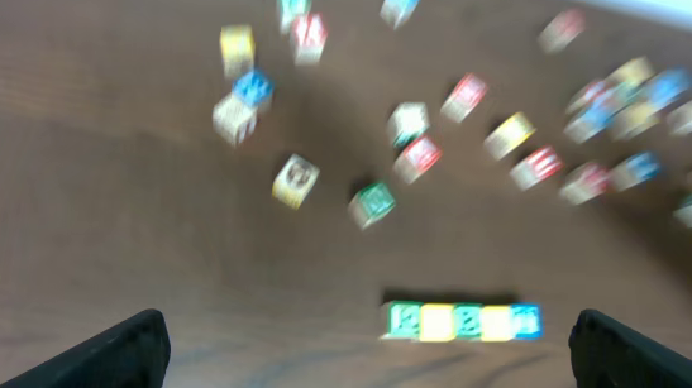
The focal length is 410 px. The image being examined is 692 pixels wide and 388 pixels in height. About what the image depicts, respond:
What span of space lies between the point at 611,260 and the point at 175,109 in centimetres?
50.8

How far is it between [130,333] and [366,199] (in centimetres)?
31.3

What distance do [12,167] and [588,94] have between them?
2.036 ft

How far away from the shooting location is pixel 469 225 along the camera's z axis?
0.439 meters

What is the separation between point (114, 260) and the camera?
1.177ft

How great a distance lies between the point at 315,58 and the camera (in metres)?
0.468

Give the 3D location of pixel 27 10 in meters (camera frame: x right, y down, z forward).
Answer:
(-0.316, -0.183, 0.418)

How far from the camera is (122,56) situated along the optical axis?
0.422 metres

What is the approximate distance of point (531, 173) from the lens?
45.5 cm

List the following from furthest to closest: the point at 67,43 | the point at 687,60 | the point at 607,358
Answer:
1. the point at 687,60
2. the point at 67,43
3. the point at 607,358

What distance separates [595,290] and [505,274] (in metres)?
0.112

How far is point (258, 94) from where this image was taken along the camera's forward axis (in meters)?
0.406

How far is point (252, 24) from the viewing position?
0.467m

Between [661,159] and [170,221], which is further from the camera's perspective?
[661,159]

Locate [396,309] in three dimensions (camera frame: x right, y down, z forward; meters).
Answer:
(0.045, 0.102, 0.363)

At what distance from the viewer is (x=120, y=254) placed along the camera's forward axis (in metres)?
0.361

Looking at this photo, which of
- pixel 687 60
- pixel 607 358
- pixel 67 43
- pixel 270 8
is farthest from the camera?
pixel 687 60

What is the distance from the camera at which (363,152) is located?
17.37 inches

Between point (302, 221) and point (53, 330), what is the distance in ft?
0.712

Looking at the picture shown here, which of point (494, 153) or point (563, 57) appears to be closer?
point (494, 153)

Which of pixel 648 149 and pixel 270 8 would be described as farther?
pixel 648 149

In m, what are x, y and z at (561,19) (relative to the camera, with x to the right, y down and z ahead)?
(0.293, -0.238, 0.539)

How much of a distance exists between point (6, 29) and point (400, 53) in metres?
0.404
